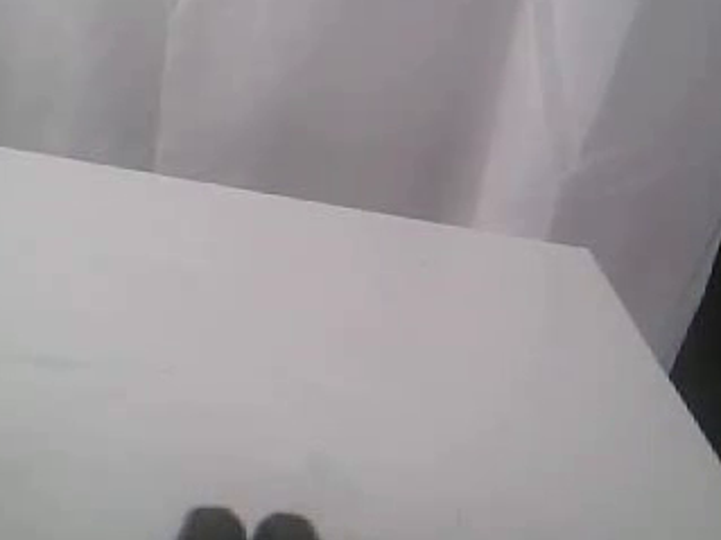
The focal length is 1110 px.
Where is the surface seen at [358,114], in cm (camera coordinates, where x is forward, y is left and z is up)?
(80.3, 0.2, 11.2)

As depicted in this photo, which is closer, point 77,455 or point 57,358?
point 77,455

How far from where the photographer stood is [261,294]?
1.999 feet

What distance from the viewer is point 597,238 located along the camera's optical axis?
2.780 ft

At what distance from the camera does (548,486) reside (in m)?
0.504

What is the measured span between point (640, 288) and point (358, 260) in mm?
282

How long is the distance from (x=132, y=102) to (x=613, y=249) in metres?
0.370

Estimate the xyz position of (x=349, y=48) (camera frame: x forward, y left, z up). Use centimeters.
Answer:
(78.1, 0.8, 15.4)

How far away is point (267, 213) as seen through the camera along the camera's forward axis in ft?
2.336

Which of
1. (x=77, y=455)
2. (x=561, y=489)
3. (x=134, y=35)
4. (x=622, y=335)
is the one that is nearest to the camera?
(x=77, y=455)

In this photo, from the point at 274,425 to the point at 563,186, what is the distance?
39.6 cm

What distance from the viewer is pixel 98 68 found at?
29.94 inches

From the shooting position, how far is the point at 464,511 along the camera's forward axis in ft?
1.547

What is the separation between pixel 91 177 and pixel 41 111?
10.0cm

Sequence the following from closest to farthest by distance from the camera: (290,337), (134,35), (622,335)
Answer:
1. (290,337)
2. (622,335)
3. (134,35)

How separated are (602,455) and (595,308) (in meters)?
0.168

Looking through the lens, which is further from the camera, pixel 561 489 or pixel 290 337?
pixel 290 337

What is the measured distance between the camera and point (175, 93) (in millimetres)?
775

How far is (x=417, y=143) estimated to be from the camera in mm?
819

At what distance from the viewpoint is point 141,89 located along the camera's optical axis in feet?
2.528

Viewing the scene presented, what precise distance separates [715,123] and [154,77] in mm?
393

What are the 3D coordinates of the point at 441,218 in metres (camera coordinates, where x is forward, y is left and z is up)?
(0.848, -0.061, 0.039)

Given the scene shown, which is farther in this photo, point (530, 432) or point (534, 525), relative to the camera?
point (530, 432)
